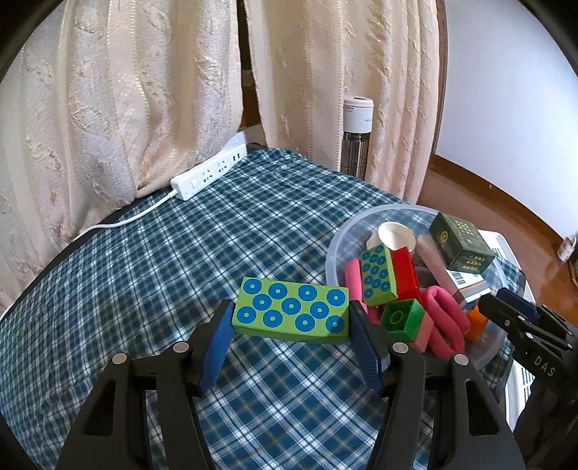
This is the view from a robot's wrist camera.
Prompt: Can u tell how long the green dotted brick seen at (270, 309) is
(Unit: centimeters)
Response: 5.9 centimeters.

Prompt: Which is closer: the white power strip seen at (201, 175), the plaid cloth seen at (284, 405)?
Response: The plaid cloth.

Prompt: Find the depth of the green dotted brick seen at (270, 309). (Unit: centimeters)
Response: 11.1 centimeters.

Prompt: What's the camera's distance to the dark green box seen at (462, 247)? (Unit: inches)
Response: 6.8 inches.

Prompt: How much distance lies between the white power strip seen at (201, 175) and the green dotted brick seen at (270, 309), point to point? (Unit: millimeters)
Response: 362 millimeters.

